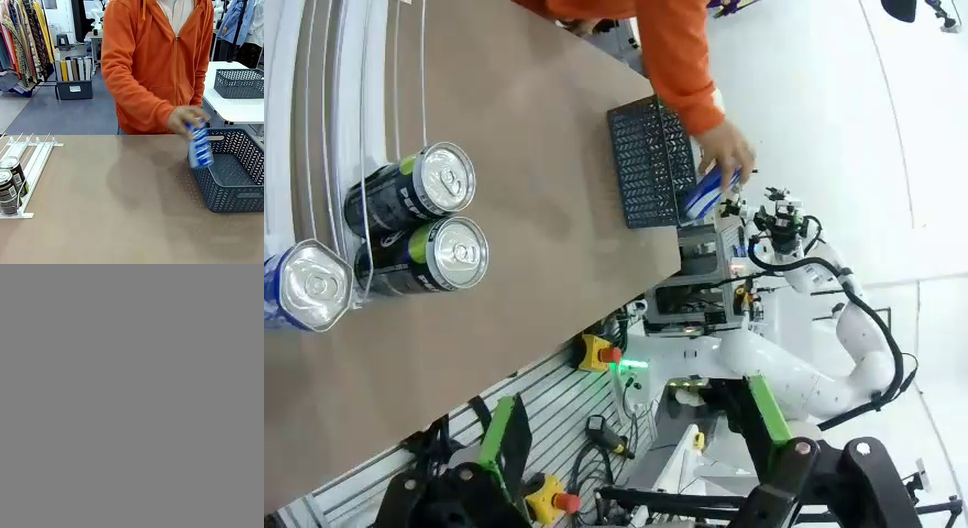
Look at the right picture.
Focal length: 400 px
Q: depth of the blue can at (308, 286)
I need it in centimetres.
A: 17.6 centimetres
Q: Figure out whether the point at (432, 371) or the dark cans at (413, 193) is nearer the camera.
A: the dark cans at (413, 193)
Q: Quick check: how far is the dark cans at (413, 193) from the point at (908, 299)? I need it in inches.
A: 189.2 inches
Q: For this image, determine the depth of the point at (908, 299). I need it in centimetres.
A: 362.1 centimetres
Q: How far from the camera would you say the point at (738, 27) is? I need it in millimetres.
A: 3836 millimetres
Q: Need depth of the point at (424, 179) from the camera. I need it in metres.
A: 0.256 metres
